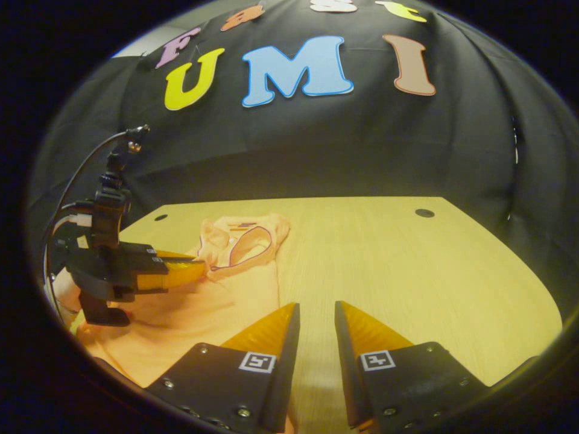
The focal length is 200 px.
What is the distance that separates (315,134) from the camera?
0.51 metres

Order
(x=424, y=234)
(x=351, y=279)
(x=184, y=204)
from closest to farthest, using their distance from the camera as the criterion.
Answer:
(x=351, y=279) → (x=424, y=234) → (x=184, y=204)

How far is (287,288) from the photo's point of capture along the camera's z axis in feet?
0.83

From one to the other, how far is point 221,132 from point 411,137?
1.988 feet

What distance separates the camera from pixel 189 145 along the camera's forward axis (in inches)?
24.09

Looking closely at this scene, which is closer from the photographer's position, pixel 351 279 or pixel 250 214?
pixel 351 279

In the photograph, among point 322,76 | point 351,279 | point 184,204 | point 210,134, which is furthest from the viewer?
point 184,204

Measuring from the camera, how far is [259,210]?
542mm

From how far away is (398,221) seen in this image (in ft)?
1.28

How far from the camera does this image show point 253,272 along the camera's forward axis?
0.892ft

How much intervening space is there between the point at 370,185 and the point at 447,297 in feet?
1.48

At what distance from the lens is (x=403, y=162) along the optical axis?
1.615 feet

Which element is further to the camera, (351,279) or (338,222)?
(338,222)

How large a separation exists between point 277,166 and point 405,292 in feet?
1.68

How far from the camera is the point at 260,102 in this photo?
0.50 m

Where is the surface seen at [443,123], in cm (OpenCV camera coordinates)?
(46.3, -34.3, 38.9)

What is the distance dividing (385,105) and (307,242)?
48.8cm

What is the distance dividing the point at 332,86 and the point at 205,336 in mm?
672

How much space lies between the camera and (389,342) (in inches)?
2.86

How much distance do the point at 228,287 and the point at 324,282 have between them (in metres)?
0.14

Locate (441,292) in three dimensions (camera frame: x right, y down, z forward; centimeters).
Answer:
(20.4, 11.9, 18.4)

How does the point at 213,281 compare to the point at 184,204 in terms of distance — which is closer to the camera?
the point at 213,281

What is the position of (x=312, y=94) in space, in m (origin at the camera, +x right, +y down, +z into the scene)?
(0.050, -0.406, 0.454)
